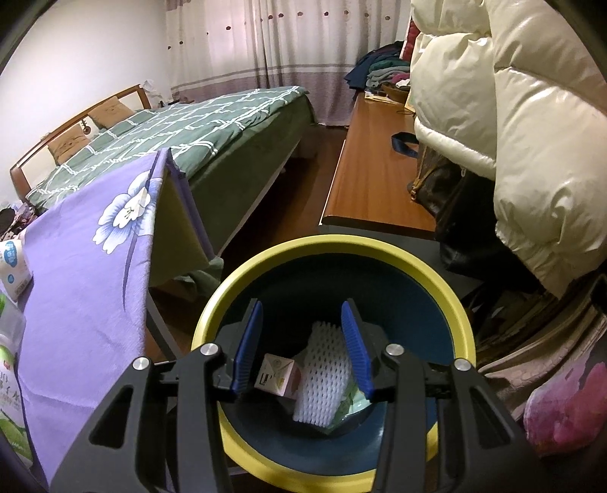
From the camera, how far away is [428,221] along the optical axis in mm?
432

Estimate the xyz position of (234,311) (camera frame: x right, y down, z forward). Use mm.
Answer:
(-63, 60, 208)

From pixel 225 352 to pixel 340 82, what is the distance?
8.989 feet

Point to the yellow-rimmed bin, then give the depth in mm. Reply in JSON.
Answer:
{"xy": [334, 243], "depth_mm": 235}

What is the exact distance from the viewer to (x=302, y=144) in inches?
85.18

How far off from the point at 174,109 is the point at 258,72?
43.67 inches

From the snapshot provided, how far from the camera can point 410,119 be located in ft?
3.17

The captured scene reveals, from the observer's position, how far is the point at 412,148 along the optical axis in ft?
2.15

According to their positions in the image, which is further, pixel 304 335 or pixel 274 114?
pixel 274 114

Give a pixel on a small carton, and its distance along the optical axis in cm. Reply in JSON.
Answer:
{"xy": [277, 376], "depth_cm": 24.6}

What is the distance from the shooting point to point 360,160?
0.63 metres

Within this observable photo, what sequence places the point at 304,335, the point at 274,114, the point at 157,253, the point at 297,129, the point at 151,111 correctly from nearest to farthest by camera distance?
the point at 304,335, the point at 157,253, the point at 274,114, the point at 297,129, the point at 151,111

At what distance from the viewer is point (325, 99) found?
2223mm

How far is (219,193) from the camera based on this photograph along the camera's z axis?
0.83 metres

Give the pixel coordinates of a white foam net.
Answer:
(326, 376)

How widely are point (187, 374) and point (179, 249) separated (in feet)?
1.62

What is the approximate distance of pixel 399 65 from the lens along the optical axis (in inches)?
52.18

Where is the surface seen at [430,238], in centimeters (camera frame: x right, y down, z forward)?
(26.0, -1.9, 41.8)

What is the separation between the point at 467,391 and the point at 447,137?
0.21 meters

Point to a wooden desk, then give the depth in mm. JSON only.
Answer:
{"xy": [372, 182], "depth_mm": 541}

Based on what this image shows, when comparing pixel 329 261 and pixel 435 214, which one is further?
pixel 435 214
